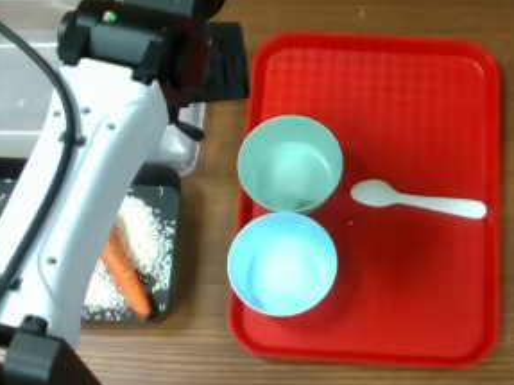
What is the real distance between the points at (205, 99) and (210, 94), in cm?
0.7
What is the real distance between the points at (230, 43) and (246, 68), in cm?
2.6
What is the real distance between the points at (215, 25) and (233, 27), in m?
0.032
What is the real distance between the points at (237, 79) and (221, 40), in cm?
4.1
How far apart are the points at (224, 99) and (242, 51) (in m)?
0.050
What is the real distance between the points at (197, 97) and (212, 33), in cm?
5.6
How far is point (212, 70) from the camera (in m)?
0.708
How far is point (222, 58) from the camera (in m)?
0.708
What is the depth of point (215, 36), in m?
0.704
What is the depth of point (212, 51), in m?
0.705
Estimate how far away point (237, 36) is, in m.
0.733
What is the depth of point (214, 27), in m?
0.702
